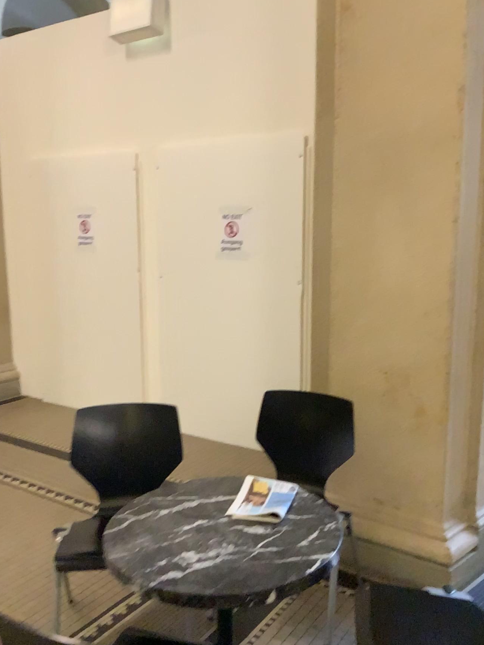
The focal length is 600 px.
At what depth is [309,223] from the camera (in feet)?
11.1

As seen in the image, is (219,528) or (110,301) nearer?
(219,528)

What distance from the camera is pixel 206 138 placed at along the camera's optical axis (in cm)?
410

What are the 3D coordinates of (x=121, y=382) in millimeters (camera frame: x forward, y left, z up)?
(4820, 963, -486)

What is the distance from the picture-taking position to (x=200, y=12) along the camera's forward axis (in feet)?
13.1

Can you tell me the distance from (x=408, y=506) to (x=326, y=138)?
1.63 meters

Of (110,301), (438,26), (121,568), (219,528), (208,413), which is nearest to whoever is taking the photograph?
(121,568)

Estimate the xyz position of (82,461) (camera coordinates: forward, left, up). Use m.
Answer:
(2.39, 0.64, -0.55)

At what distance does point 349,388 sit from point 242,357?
1.51 meters

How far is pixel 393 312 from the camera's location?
2.53 m

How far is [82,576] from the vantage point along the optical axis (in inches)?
100

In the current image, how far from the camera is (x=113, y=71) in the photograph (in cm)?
451

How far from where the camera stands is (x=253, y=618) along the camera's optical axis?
2279mm

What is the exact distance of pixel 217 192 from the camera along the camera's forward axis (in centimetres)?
408

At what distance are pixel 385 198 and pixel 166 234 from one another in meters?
2.20

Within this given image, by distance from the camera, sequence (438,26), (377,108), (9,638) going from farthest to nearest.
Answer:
1. (377,108)
2. (438,26)
3. (9,638)

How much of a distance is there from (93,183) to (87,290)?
852 mm

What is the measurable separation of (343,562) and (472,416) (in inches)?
34.5

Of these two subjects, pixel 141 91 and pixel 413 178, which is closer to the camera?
pixel 413 178

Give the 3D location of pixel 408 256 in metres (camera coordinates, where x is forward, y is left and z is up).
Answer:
(2.47, -0.68, 0.27)

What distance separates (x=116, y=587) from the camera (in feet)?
8.27

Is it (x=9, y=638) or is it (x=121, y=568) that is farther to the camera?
(x=121, y=568)

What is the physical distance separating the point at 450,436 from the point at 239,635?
117 cm
